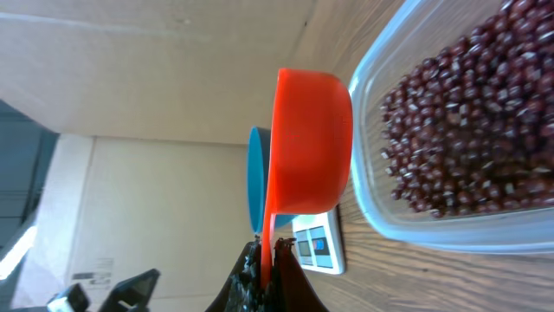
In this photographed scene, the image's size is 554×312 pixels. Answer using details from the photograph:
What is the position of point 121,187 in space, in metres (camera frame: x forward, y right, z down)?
(1.125, -0.616, 0.133)

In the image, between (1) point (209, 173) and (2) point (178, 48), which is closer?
(2) point (178, 48)

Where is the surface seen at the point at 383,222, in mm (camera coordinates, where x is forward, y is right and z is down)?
(164, 63, 39)

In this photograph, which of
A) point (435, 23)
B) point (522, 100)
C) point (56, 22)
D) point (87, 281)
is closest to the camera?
point (522, 100)

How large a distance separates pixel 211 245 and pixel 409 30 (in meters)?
1.175

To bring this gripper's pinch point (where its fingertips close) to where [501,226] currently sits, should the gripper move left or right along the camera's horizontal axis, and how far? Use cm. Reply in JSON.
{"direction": "right", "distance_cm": 7.7}

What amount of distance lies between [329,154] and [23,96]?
3.136 ft

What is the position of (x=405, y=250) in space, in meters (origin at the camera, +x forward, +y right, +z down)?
(0.249, 0.117, 0.086)

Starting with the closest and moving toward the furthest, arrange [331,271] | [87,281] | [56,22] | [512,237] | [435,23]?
1. [512,237]
2. [435,23]
3. [331,271]
4. [56,22]
5. [87,281]

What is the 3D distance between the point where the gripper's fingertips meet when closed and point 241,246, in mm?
1180

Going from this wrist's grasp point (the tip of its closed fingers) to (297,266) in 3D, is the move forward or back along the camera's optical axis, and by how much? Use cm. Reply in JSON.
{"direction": "back", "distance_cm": 2.1}

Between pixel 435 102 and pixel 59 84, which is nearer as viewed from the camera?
pixel 435 102

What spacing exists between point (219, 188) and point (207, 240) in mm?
222

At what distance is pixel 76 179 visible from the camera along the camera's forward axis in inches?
42.93

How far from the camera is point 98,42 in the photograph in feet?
1.827

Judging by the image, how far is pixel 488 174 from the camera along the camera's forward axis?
13.4cm

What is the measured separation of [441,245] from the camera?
0.391ft

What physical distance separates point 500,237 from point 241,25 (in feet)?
1.753

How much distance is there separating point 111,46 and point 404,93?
0.599 metres

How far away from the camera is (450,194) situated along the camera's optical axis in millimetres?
149

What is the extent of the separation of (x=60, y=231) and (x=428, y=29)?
1.328m

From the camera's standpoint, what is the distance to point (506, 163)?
5.05 inches

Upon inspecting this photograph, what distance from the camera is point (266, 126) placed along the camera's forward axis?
2.998 ft

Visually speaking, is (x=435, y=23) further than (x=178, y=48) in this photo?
No

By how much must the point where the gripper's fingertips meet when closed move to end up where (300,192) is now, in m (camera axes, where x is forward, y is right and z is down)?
(0.003, 0.009, -0.022)

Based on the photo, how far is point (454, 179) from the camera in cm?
14.8

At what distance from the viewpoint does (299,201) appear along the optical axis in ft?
0.327
